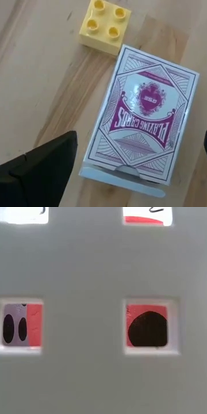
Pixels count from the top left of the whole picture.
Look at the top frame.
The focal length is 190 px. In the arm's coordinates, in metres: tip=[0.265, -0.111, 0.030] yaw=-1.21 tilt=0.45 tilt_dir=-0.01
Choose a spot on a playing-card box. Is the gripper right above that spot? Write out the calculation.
Playing-card box: at (142, 119)
Where the gripper would land: (134, 134)
Gap right in the image ≈ 0.007 m
Gap up in the image ≈ 0.010 m
Image right, in the arm's axes = (cos(yaw), sin(yaw)) = (cos(-1.21), sin(-1.21)) = (0.353, -0.936)
Image up, in the arm's axes = (-sin(yaw), cos(yaw)) = (0.936, 0.353)
Move = gap right × image right + gap up × image up = 0.007 × (0.353, -0.936) + 0.010 × (0.936, 0.353) = (0.012, -0.003) m
Goal = tip + move = (0.265, -0.111) + (0.012, -0.003) = (0.277, -0.114) m
Length of the move = √(0.012² + (-0.003)²) = 0.012 m
Lined up (within 0.02 m)? 0.012 < 0.02, so yes
